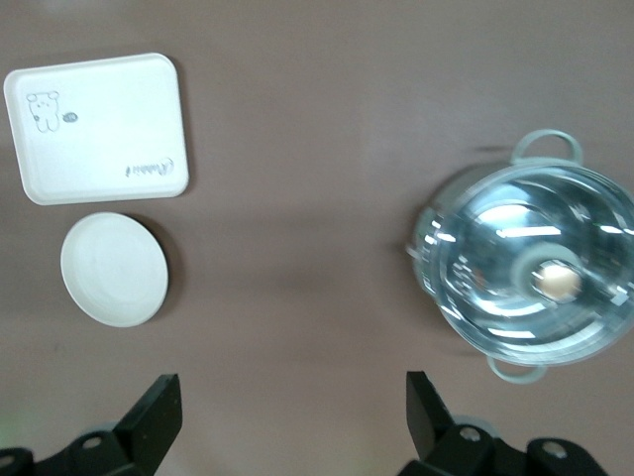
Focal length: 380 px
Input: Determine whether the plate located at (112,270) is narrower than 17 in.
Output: Yep
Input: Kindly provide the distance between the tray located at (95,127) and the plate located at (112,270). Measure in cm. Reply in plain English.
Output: Taking depth into account, the tray located at (95,127) and the plate located at (112,270) are 24.2 cm apart.
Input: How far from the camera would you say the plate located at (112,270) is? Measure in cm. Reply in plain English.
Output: The depth of the plate located at (112,270) is 66.8 cm.
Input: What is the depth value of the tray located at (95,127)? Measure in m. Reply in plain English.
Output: The estimated depth of the tray located at (95,127) from the camera is 0.626 m.
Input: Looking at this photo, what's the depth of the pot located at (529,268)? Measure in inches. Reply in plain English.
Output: The pot located at (529,268) is at a depth of 15.9 in.
